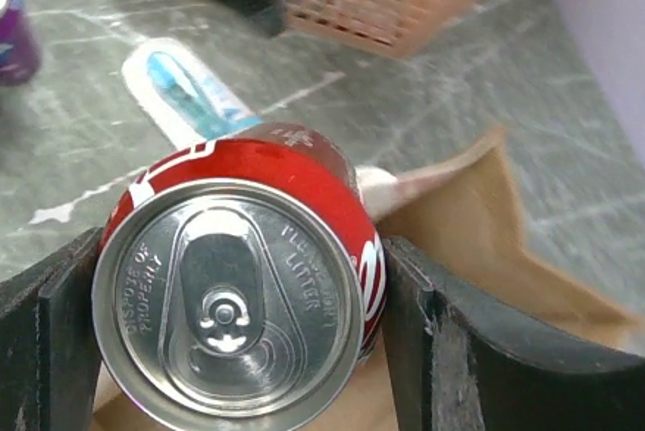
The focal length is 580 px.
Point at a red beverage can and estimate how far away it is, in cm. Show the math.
Position in the image: (232, 280)
Endpoints: (177, 152), (298, 427)
Size in the image = √((298 - 177)² + (427 - 152)²) = 300 px
Actual size ≈ 6.1 cm
Distance from the camera = focal length × actual size / size in the image = 580 × 6.1 / 300 = 11.8 cm
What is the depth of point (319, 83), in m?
0.58
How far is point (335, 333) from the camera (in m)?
0.11
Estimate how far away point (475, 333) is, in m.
0.08
